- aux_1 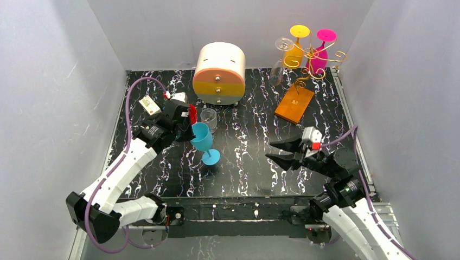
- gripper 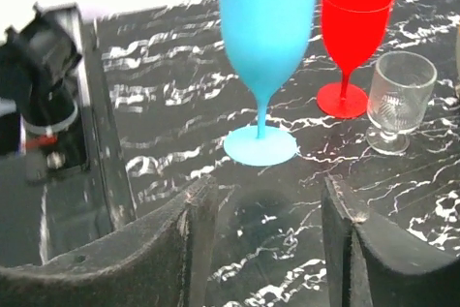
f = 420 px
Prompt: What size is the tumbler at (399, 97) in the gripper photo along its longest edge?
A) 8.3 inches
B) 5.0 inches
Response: B

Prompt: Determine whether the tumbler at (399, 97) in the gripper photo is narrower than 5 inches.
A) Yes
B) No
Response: A

